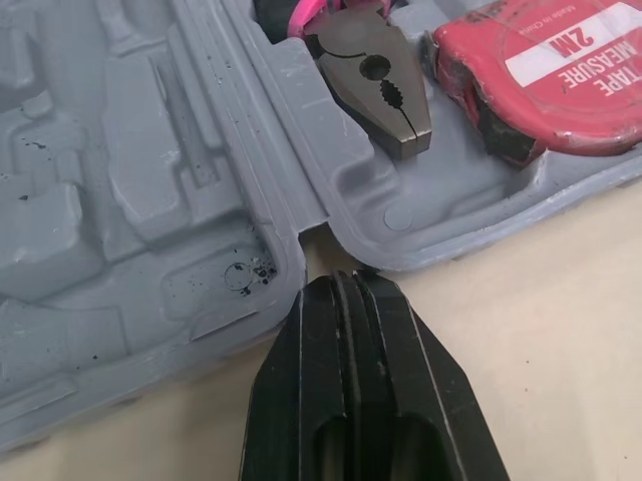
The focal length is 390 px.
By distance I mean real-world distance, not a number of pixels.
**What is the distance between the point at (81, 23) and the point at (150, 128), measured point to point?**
7.2 centimeters.

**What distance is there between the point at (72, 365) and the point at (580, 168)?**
13.7 centimeters.

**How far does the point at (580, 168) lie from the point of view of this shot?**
9.5 centimeters.

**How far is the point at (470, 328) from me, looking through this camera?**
9.9 centimeters.

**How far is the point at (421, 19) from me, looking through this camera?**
12.7 centimeters.

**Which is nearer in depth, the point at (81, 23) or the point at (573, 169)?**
The point at (573, 169).

